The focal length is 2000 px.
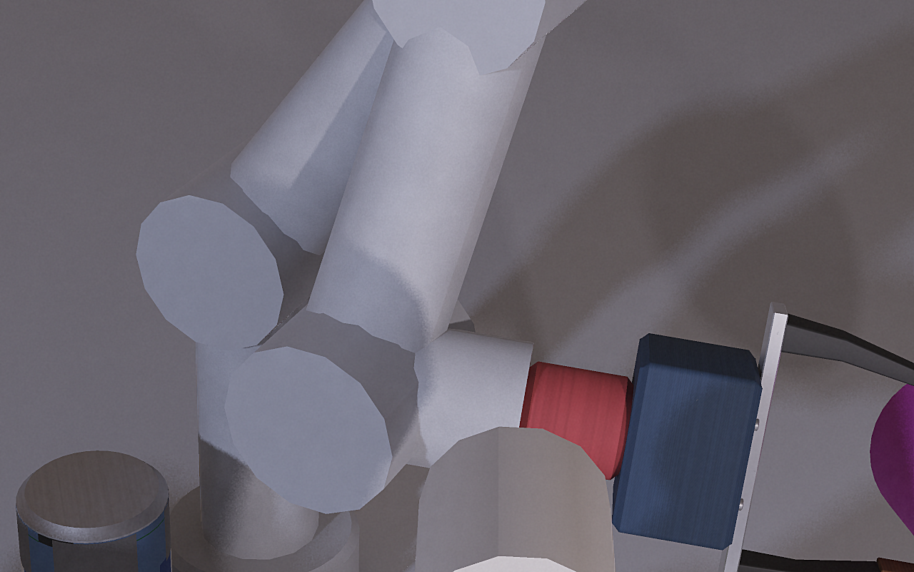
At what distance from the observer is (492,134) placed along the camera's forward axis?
2.597 feet

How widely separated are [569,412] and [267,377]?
0.122 meters

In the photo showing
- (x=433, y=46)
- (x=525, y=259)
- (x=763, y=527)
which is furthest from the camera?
(x=525, y=259)

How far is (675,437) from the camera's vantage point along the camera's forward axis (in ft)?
2.609

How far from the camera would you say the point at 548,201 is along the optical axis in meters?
1.396

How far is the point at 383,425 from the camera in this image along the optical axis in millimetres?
777

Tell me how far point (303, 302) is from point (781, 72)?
2.581 ft

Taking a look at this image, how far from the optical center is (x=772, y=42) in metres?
1.663

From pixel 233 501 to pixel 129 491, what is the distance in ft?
0.314

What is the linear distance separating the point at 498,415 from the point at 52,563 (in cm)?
21.0

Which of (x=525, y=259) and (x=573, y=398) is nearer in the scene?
(x=573, y=398)

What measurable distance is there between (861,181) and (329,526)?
600 mm

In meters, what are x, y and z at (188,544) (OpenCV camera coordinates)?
(-0.132, 0.127, 0.984)

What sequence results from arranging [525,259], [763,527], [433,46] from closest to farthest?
[433,46] → [763,527] → [525,259]

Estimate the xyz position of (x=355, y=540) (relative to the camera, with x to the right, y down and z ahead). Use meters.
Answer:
(-0.051, 0.127, 0.996)

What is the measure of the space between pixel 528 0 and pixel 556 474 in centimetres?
22.0

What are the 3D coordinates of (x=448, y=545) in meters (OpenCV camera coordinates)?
(-0.002, 0.076, 0.588)

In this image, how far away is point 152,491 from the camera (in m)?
0.874

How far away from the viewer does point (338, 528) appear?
3.282 ft

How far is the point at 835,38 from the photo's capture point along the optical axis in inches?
65.98

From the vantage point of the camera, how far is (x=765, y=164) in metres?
1.461

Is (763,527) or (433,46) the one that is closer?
(433,46)
